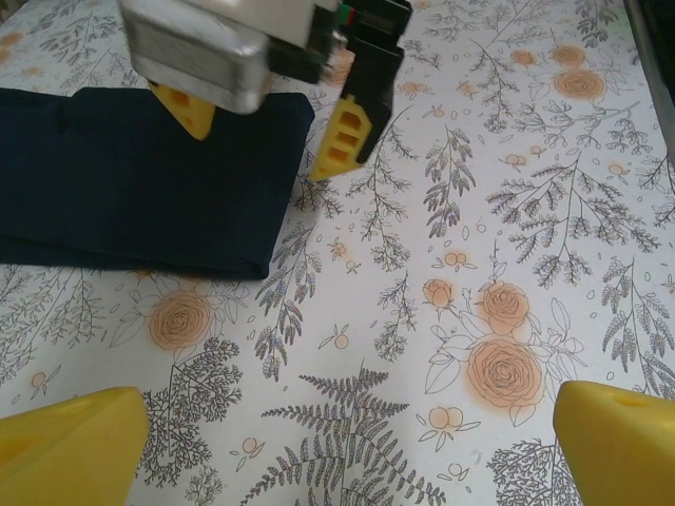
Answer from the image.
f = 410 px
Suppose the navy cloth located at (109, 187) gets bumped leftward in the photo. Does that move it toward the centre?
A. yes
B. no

B

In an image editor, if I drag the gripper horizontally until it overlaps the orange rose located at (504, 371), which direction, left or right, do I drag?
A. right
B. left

A

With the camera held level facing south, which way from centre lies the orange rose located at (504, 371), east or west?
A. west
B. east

A

